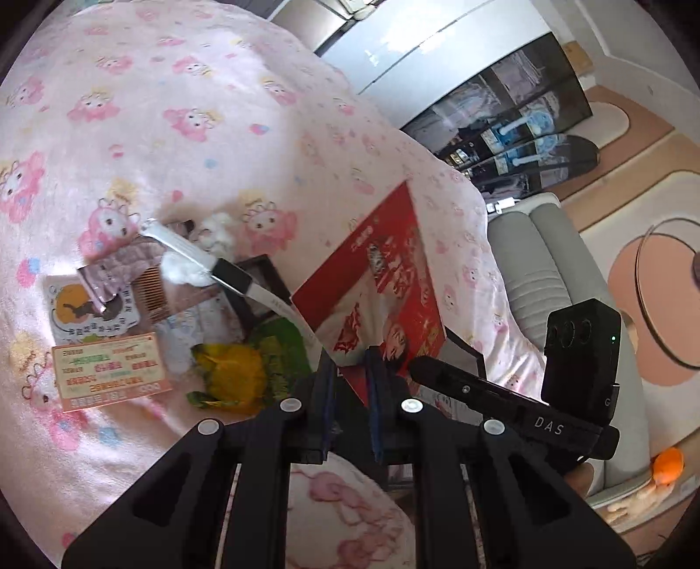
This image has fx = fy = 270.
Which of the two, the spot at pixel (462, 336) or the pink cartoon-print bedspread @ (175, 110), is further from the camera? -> the spot at pixel (462, 336)
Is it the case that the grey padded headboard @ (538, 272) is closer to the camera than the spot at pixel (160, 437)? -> no
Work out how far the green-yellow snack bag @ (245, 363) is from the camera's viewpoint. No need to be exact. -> 23 centimeters
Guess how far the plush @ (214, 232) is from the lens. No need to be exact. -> 27 centimeters
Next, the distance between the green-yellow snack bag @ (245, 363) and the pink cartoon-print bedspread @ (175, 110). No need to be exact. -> 37 centimeters
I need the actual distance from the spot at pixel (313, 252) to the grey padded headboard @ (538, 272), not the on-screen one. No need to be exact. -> 113 centimeters
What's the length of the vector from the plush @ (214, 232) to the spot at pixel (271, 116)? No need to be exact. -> 26 centimeters
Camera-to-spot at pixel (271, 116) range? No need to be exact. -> 39 centimeters
